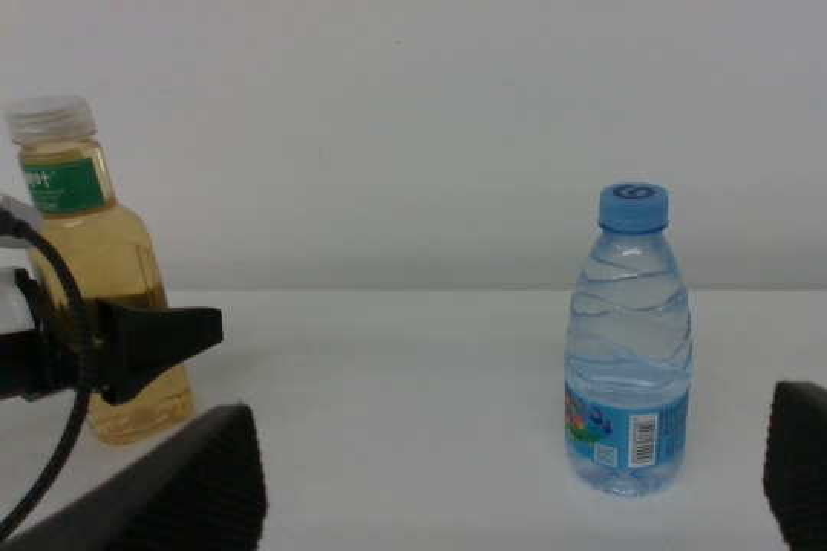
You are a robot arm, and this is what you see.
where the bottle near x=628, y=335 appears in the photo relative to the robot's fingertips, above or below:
above
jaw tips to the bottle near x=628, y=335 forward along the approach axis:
20.3cm
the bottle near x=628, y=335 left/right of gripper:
right
